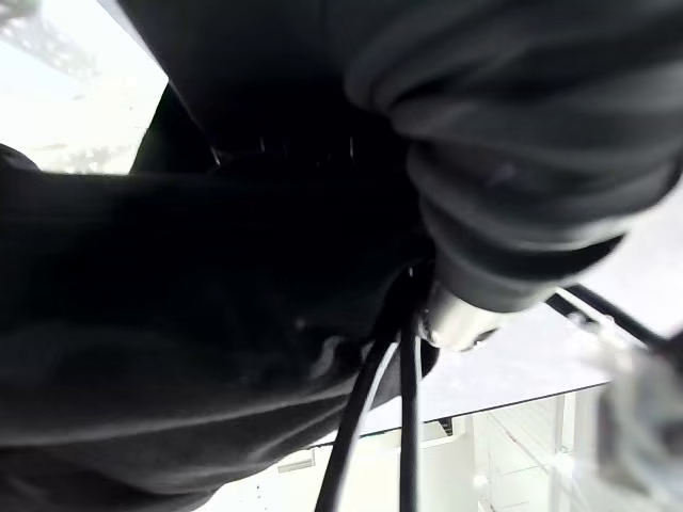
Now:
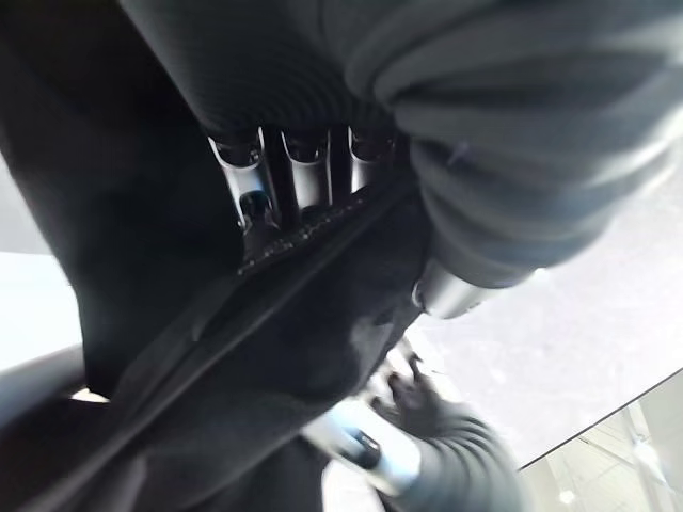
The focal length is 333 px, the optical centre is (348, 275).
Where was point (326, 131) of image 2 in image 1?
moved
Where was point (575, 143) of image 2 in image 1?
moved
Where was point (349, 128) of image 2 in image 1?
moved
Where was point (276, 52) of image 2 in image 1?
on the gripper
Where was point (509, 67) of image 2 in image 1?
on the gripper
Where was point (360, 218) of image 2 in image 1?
moved
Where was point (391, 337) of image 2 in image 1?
on the gripper
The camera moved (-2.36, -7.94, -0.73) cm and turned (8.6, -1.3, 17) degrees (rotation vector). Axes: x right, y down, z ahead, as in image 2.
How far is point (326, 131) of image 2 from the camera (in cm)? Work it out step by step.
In image 1: it moved, so can't triangulate
Depth ≈ 8.7 cm
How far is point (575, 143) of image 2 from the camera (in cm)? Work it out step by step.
In image 1: it moved, so can't triangulate
Depth ≈ 4.3 cm
